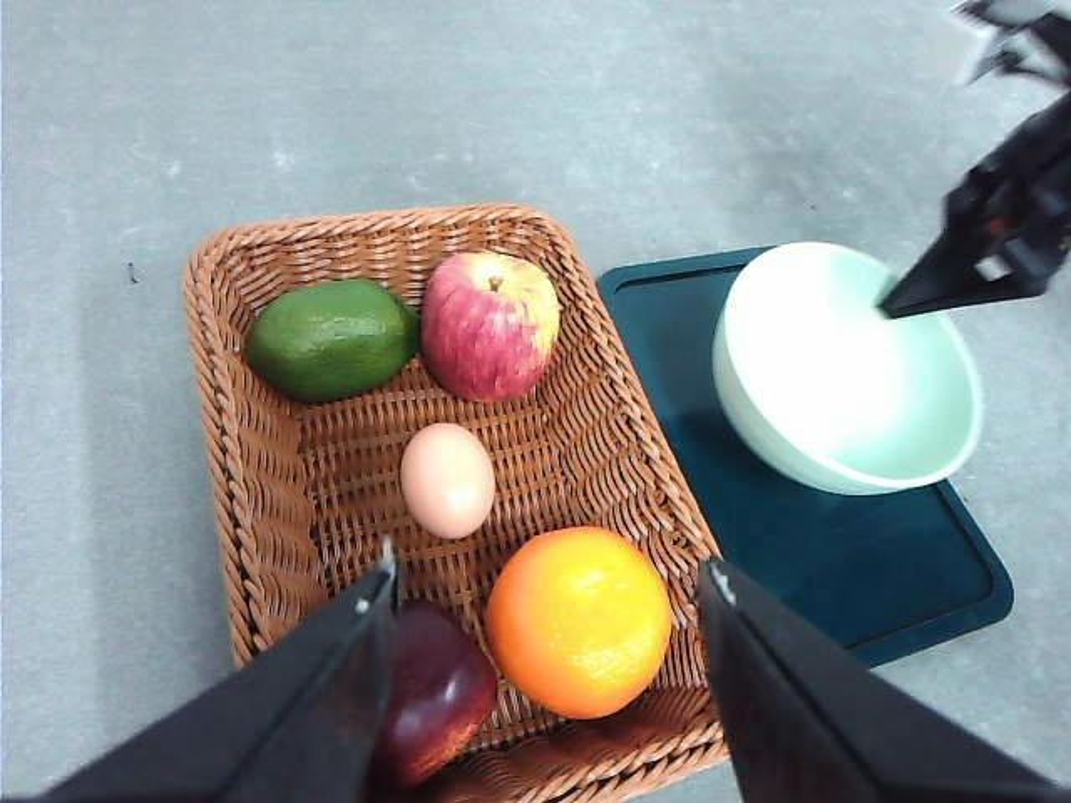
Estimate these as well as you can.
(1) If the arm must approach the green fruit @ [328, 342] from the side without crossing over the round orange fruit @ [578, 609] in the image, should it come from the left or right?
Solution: left
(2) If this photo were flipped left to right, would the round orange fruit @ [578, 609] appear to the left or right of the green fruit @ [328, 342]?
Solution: left
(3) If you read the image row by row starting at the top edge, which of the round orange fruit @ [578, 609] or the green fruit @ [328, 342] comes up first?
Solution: the green fruit
